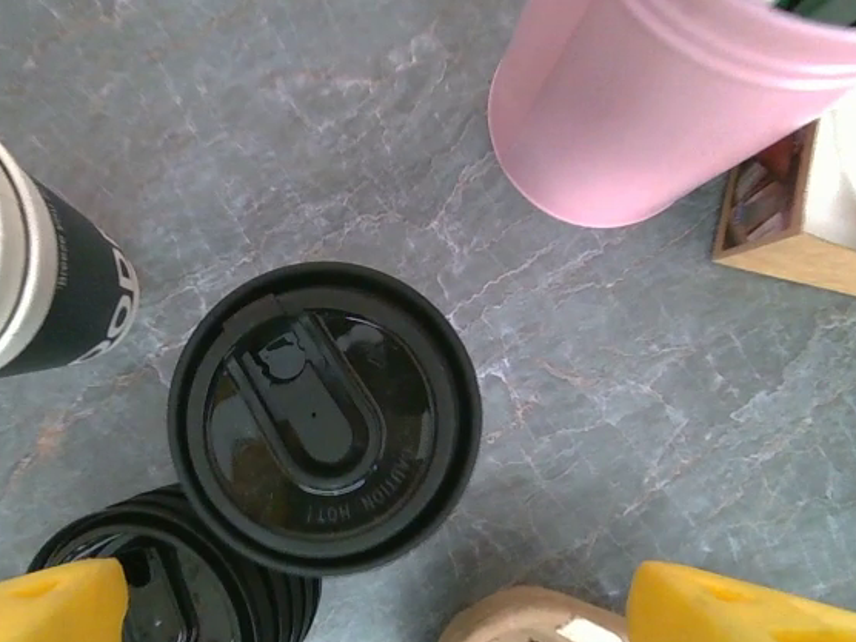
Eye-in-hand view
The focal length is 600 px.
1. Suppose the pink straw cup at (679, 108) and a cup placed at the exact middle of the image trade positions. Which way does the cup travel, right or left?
right
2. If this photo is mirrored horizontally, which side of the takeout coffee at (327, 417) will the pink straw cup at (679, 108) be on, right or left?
left
